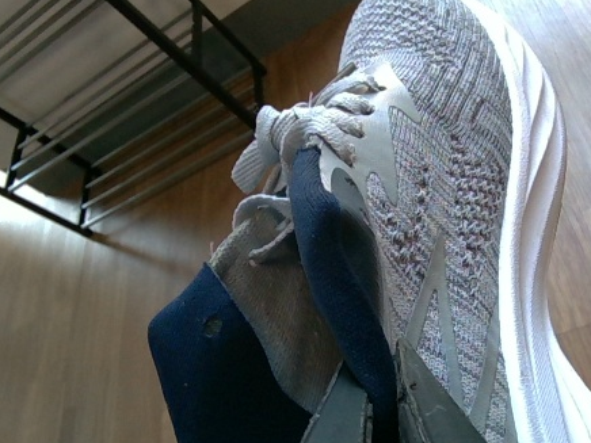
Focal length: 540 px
lens-to-grey sneaker at (458, 163) distance: 148 mm
nearer of the spot at pixel (546, 48) and the spot at pixel (476, 168): the spot at pixel (476, 168)
farthest of the spot at pixel (485, 161) and the spot at pixel (174, 403): the spot at pixel (485, 161)
